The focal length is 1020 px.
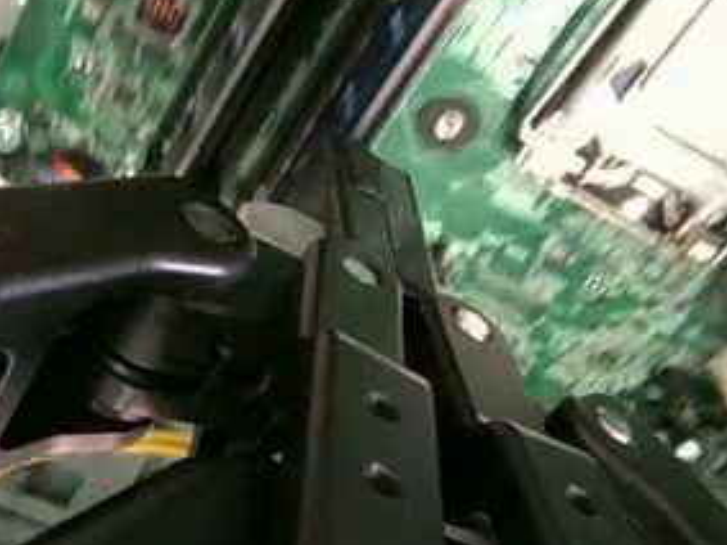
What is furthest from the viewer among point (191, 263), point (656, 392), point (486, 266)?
point (656, 392)

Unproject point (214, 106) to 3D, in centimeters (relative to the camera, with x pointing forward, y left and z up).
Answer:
(17.2, 2.5, 2.8)

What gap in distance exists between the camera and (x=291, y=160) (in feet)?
0.644

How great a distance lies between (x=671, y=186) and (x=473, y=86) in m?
0.044

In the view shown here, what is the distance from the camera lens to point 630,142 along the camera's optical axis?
0.647ft

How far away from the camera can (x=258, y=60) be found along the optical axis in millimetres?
172

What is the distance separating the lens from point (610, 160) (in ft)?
0.658

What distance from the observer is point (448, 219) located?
21.0cm

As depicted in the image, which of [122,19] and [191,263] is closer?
[191,263]

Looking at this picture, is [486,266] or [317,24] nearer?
[317,24]

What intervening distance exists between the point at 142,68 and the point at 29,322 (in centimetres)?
10.1

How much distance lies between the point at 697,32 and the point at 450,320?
0.086 m

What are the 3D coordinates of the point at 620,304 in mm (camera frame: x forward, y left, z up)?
(224, -55, -7)

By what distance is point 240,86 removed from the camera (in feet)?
0.571

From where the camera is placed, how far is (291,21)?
17.6 centimetres

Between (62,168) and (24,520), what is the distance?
119 mm

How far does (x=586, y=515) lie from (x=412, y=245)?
58mm

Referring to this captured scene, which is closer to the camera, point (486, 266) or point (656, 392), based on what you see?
point (486, 266)

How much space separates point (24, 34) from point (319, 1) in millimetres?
55

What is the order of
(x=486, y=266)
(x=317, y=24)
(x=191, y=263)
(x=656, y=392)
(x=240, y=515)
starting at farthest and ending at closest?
(x=656, y=392), (x=486, y=266), (x=317, y=24), (x=191, y=263), (x=240, y=515)

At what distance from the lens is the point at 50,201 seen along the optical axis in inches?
4.10

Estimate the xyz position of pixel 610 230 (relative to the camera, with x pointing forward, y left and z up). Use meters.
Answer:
(0.212, -0.050, 0.009)

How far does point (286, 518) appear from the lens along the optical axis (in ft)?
0.258
